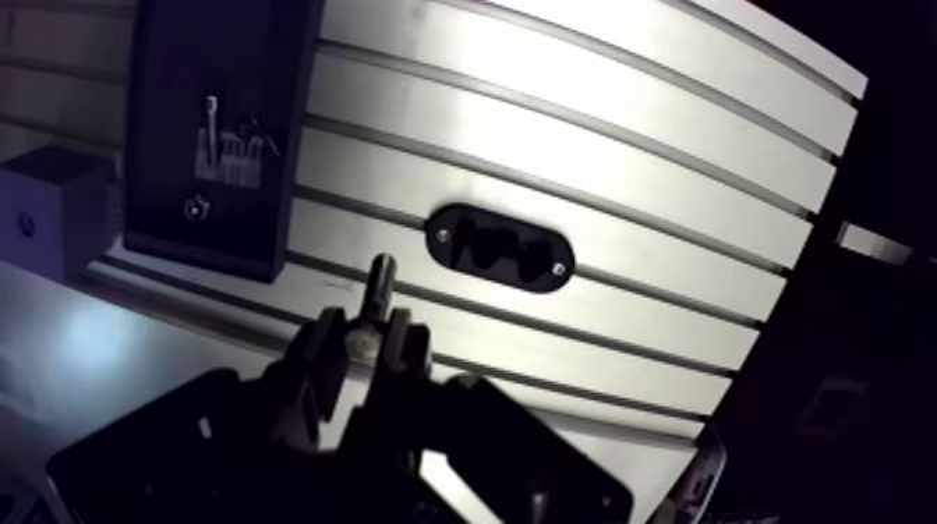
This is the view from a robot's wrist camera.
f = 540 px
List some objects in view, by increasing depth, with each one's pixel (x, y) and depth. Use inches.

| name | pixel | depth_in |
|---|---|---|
| gray box | [55, 213] | 11.1 |
| black rectangular tray | [255, 57] | 12.0 |
| black oval mounting plate | [460, 237] | 13.7 |

